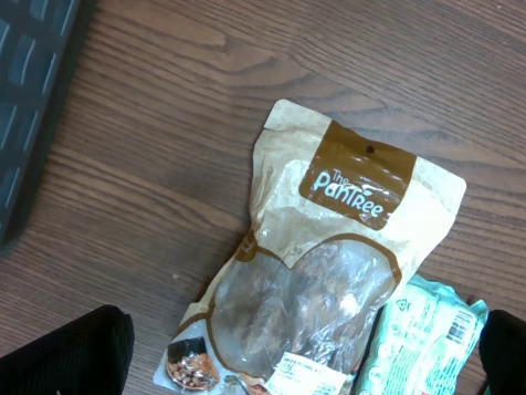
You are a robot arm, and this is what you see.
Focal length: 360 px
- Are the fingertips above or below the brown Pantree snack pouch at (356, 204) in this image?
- In the image, the fingertips are below the brown Pantree snack pouch at (356, 204).
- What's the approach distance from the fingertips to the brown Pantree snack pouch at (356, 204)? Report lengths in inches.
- The brown Pantree snack pouch at (356, 204): 6.1 inches.
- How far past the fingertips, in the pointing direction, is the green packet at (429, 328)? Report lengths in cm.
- Still 12.9 centimeters.
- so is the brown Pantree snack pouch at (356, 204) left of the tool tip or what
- no
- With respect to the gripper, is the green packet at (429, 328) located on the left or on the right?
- It's right for the green packet at (429, 328).
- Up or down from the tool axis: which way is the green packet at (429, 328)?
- To aim directly at the green packet at (429, 328), the end effector must shift, in its own frame, down.
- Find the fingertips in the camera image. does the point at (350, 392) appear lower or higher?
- In the camera image, the point at (350, 392) appears lower than the fingertips.
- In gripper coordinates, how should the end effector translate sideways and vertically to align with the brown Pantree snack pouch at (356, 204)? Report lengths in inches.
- It's 1.5 inches to the right and 1.6 inches down in the gripper's frame.
